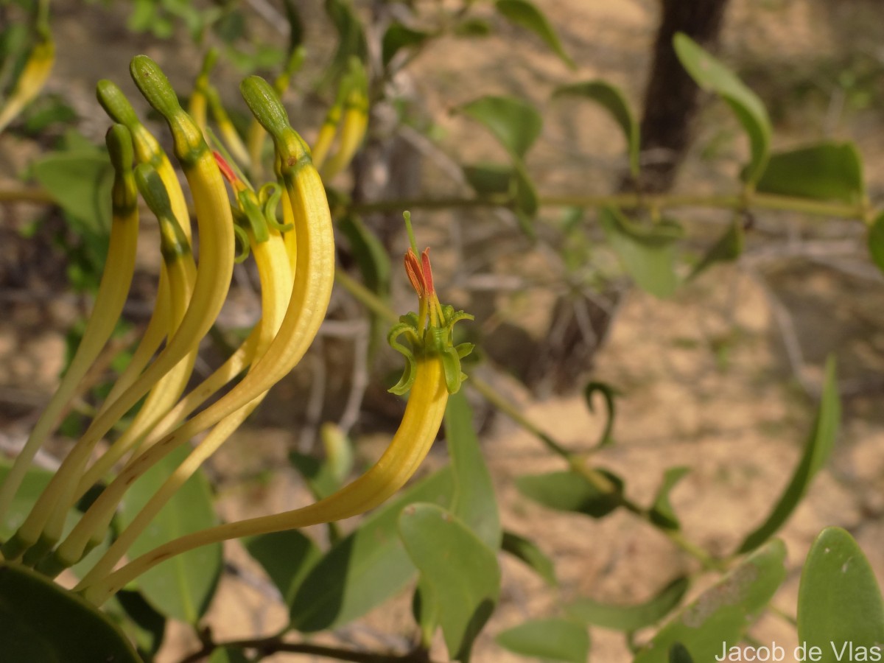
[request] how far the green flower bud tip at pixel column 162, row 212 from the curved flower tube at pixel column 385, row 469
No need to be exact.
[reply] 3 cm
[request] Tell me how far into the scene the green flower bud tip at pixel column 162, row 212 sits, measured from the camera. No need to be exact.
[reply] 10 cm
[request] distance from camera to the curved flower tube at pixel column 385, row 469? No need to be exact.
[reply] 9 cm
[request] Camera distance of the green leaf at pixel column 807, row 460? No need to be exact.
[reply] 16 cm
